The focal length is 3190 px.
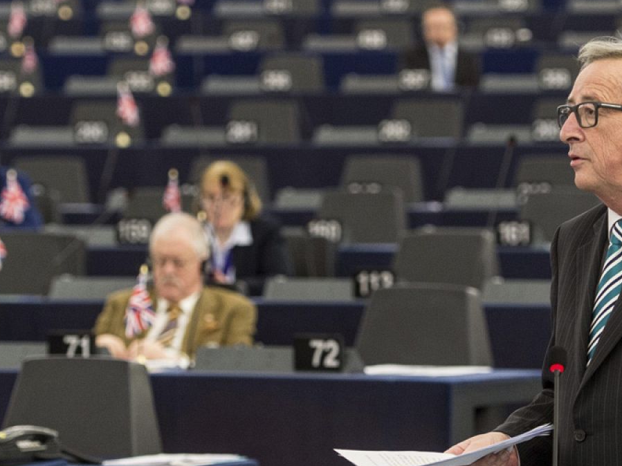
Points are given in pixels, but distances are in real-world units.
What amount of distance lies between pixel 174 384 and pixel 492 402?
3.04 ft

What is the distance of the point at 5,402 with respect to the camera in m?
8.63

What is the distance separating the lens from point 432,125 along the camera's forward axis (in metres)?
16.7

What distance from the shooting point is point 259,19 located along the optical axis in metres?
21.1

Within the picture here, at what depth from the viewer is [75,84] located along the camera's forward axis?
18.9 meters

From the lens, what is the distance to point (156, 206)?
1418 centimetres

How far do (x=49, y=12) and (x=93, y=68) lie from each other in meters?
2.65

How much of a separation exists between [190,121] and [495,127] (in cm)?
172

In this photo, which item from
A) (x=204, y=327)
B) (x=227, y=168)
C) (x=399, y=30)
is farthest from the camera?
(x=399, y=30)

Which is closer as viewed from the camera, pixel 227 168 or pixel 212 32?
pixel 227 168

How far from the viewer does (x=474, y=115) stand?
1716 centimetres

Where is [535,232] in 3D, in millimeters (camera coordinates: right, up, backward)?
(864, 1, -12297)

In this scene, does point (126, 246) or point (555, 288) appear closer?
point (555, 288)

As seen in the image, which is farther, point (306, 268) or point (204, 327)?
point (306, 268)

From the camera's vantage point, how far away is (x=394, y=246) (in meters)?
12.9

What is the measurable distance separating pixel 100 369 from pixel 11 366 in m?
1.19

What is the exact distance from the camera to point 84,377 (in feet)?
26.0

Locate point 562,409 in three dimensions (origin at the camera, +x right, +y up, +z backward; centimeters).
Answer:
(35, -25, -445)

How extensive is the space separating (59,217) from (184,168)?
3.54 ft

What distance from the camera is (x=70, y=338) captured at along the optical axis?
854 cm

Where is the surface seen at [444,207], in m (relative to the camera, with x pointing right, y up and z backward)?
(0.60, 0.12, -14.30)

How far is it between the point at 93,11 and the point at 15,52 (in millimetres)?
2761

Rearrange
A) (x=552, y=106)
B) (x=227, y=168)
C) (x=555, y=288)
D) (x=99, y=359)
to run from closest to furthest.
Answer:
1. (x=555, y=288)
2. (x=99, y=359)
3. (x=227, y=168)
4. (x=552, y=106)
